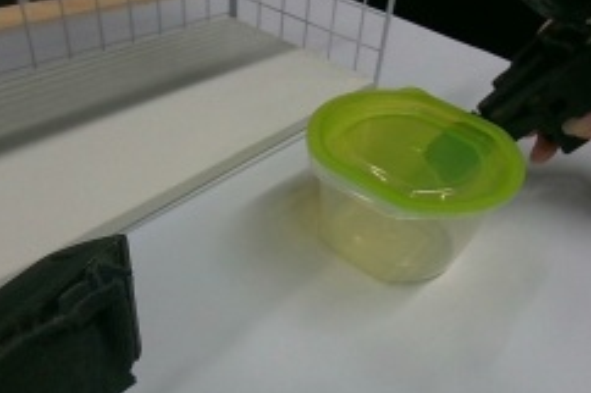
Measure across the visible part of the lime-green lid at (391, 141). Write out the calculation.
Real span ≈ 10.2 cm
Edges: (318, 108), (511, 197)
Span in pixels = sqrt((511 - 318)^2 + (197 - 108)^2) = 213 px
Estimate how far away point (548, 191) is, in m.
0.360
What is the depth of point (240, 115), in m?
0.341
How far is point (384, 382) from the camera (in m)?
0.224
